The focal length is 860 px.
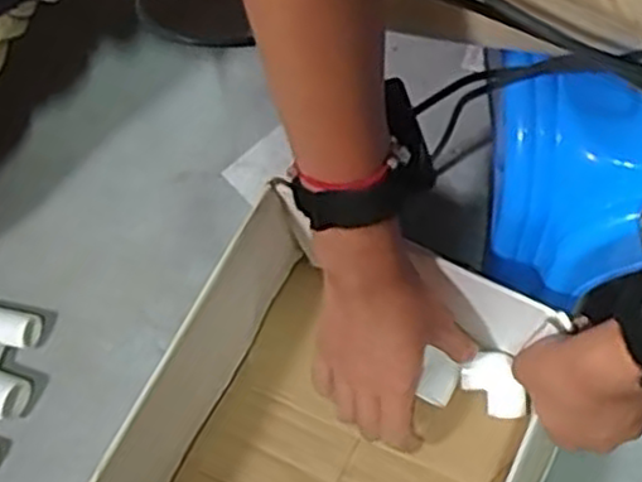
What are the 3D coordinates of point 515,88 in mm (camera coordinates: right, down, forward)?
(112, -87, 488)

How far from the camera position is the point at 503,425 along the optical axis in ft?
1.903

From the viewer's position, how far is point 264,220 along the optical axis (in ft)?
1.811

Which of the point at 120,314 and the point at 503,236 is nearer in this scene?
the point at 503,236

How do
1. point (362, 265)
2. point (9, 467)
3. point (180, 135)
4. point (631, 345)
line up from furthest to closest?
point (180, 135)
point (9, 467)
point (362, 265)
point (631, 345)

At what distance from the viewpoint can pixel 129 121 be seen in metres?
0.719

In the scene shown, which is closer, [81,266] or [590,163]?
[590,163]

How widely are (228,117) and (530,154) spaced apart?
0.981 feet

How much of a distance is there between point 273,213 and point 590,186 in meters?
0.201

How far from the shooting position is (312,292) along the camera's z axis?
2.093 feet

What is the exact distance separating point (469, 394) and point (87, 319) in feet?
0.958

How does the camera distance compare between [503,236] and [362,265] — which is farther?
[503,236]

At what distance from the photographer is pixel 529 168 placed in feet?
1.627

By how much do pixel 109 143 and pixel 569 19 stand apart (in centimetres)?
41.5

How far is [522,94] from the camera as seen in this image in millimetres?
486

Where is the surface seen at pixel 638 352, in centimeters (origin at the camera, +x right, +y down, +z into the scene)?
(14.2, 5.0, 36.9)

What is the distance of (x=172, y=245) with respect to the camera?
2.223 ft

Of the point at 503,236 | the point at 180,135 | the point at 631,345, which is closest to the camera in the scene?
the point at 631,345

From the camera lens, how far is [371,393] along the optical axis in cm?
52.5

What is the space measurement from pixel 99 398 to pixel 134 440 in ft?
0.481

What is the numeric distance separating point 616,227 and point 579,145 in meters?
0.052

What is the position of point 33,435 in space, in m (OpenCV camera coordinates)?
(-0.205, 0.141, 0.636)

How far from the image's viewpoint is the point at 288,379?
0.618 m
